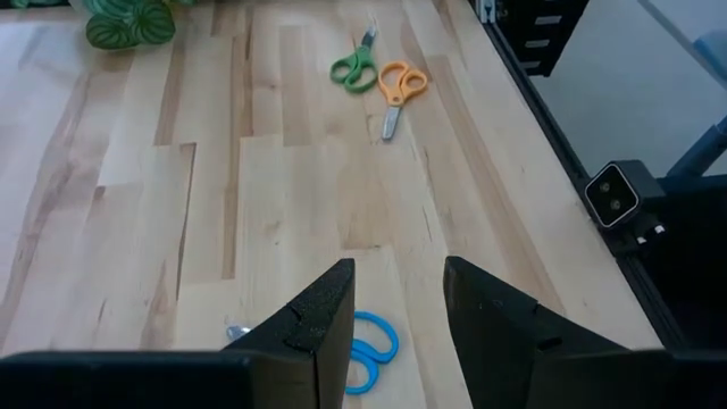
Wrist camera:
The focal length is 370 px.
Seen from the camera, the surface at (x=634, y=130) lies further off than the surface at (x=68, y=133) by about 117.7 cm.
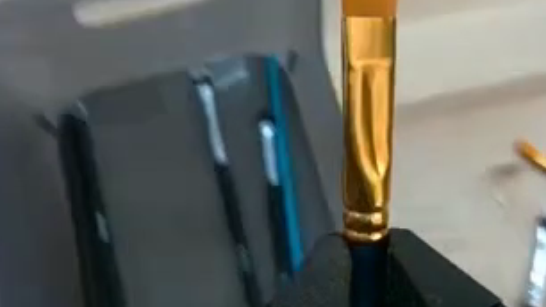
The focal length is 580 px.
Seen from the camera, the surface at (x=405, y=197) lies further off than the surface at (x=416, y=272) by about 20.3 cm.
